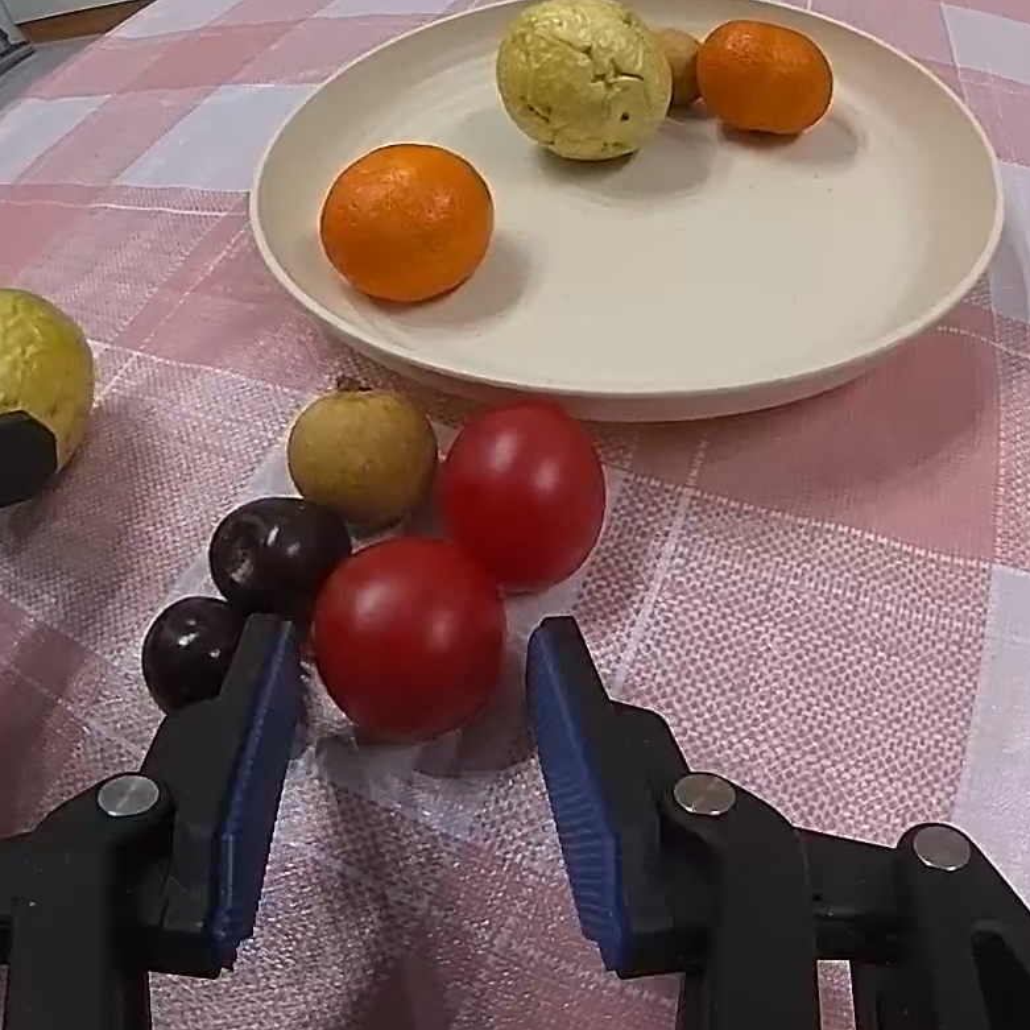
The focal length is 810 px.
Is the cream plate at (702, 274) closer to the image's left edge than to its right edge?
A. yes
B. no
B
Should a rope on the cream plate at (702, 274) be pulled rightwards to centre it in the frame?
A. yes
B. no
B
